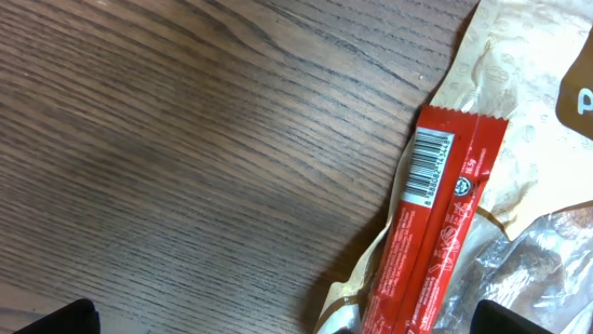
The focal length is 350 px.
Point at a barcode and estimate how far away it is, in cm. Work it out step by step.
Location: (433, 141)
Edge pixels: (420, 204), (435, 131)
Size in the image = √((435 - 420)² + (204 - 131)²) = 75 px
True size ≈ 3.2 cm
Depth = focal length · true size / size in the image = 350 · 3.2 / 75 = 14.9 cm
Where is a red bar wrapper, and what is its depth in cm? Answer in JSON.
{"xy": [449, 169], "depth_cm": 14.5}
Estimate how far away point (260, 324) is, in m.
0.181
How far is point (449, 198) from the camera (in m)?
0.145
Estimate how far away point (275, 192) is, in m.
0.164
